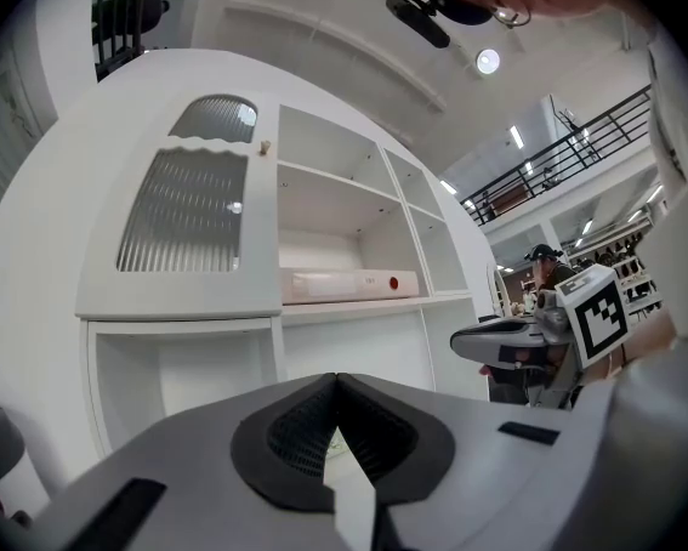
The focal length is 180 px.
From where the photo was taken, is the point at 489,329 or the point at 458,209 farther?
the point at 458,209

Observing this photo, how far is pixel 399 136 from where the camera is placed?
153.88 inches

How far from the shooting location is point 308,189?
16.82 inches

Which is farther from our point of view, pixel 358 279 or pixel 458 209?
pixel 458 209

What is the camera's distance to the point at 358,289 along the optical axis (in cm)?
32.7

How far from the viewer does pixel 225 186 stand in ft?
0.834

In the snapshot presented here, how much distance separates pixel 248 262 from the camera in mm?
236

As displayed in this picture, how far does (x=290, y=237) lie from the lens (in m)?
0.555

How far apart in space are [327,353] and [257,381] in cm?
20.1

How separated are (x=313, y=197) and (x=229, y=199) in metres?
0.239

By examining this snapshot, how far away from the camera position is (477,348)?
6.63 inches

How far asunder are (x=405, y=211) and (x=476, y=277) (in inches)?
48.71

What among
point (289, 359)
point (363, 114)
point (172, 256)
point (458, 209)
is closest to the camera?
point (172, 256)

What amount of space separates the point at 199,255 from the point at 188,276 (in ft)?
0.109

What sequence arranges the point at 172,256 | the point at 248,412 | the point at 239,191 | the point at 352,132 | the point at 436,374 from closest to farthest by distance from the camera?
1. the point at 248,412
2. the point at 172,256
3. the point at 239,191
4. the point at 352,132
5. the point at 436,374

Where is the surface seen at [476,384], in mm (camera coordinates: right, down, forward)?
(508, 408, 547)

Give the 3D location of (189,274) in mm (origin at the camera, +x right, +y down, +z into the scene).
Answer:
(-194, -3, 190)

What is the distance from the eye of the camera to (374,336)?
0.602m

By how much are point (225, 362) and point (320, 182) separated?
48.4 cm

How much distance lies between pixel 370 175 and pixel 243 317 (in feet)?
2.143

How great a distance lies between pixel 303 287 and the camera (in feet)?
0.908

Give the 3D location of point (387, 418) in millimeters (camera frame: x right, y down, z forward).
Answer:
(19, 60, 64)

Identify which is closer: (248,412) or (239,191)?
(248,412)
